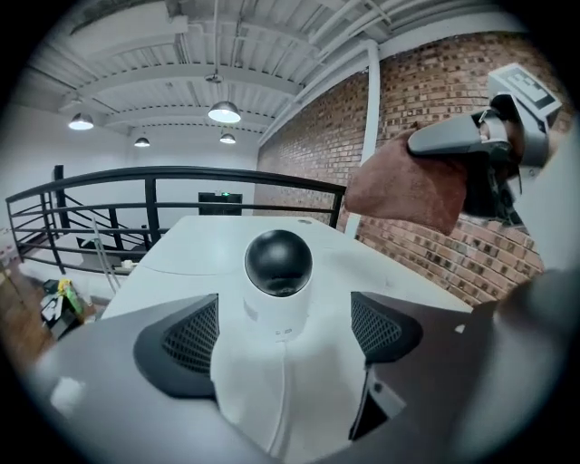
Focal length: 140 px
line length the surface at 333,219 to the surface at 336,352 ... 4 feet
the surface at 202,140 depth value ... 13 feet
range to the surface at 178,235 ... 1 foot
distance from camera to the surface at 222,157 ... 15 feet
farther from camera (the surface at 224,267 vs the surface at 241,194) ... the surface at 241,194
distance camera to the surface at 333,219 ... 4 feet
